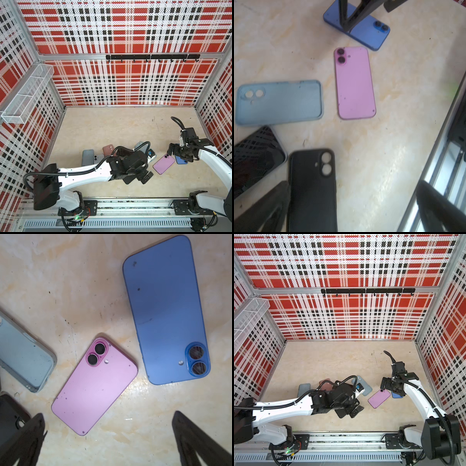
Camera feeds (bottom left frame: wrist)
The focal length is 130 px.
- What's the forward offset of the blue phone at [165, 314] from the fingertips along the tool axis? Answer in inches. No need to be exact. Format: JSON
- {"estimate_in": 3}
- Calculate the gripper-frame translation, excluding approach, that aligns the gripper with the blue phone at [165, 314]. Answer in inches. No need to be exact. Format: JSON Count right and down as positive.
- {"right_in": 3, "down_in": -2}
